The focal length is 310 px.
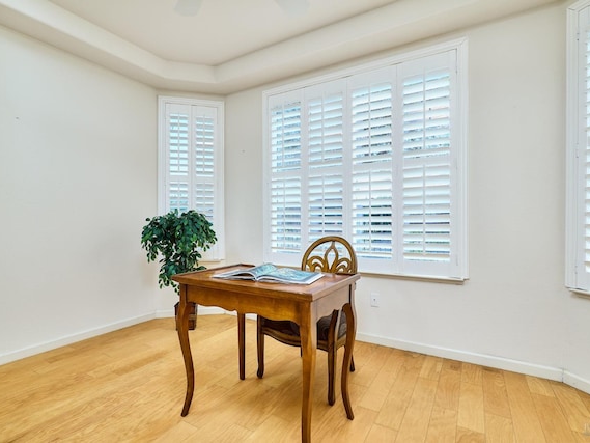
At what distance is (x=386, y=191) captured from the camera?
2693 millimetres

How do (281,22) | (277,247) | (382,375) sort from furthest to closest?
(277,247)
(281,22)
(382,375)

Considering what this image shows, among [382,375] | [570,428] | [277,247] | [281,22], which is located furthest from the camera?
[277,247]

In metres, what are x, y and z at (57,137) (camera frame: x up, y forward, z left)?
(0.75, 2.67, 2.11)

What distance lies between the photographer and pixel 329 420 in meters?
1.69

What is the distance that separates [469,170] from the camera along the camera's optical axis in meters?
2.41

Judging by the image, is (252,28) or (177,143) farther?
(177,143)

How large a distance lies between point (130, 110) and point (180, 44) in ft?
2.96

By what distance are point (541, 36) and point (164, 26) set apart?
9.70ft

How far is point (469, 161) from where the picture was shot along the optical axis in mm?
2406

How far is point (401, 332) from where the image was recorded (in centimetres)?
265

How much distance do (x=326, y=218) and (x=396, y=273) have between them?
0.82 m

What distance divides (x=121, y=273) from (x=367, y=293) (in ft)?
8.23

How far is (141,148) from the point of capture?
11.1 feet

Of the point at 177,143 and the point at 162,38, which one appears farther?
the point at 177,143

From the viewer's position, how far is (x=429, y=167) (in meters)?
2.50

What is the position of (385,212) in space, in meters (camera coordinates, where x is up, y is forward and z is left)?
(0.08, 2.68, -0.78)

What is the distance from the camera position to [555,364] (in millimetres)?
2125

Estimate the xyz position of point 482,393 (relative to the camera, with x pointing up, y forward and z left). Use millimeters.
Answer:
(-1087, 1960, -1184)

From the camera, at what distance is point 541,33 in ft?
7.14

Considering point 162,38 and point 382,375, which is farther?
point 162,38

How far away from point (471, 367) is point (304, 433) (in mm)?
1554

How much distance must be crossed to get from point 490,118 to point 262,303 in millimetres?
2188
